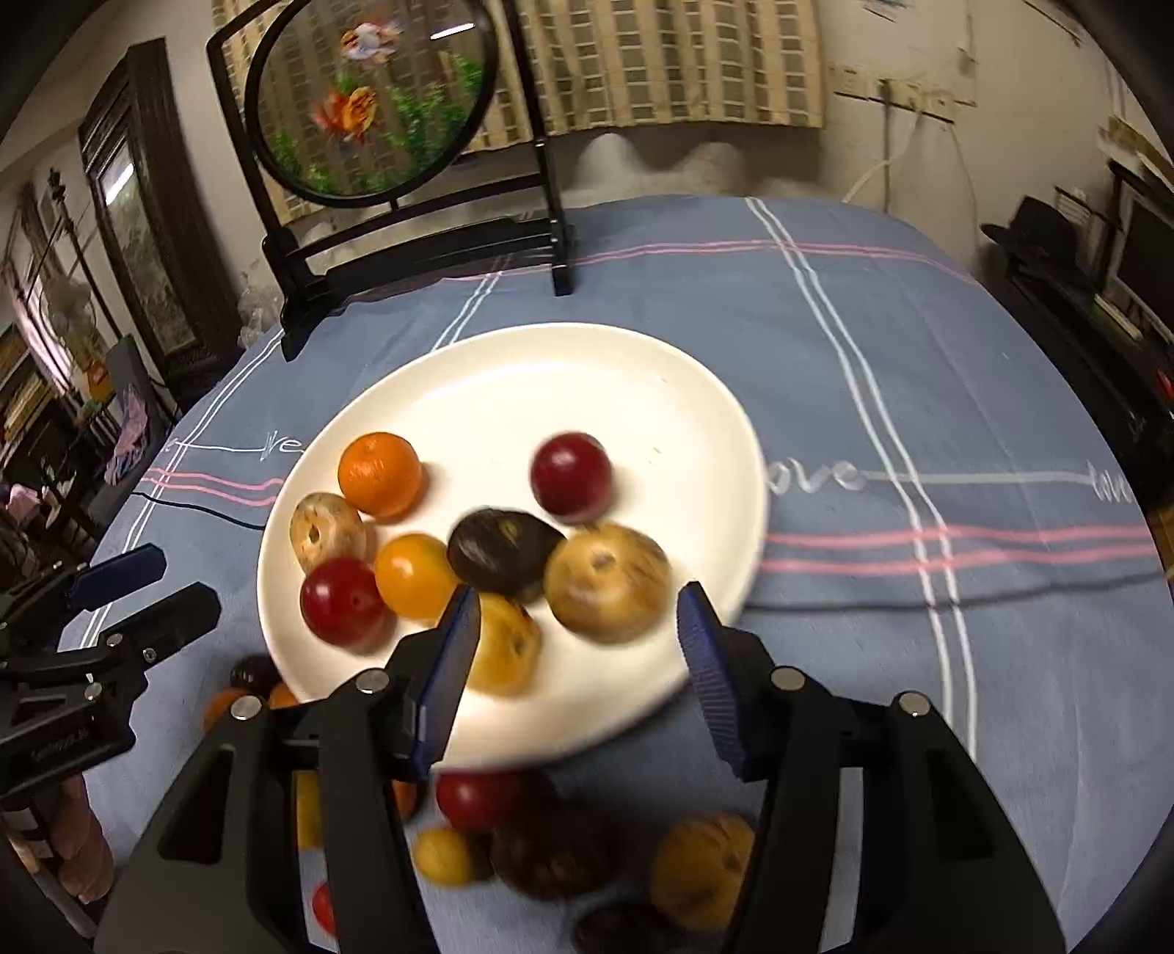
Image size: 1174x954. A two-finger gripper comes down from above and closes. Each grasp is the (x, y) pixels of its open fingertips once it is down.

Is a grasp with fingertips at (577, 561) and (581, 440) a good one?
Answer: No

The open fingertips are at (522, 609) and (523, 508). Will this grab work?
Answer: No

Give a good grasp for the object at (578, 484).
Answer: [[492, 509], [659, 468]]

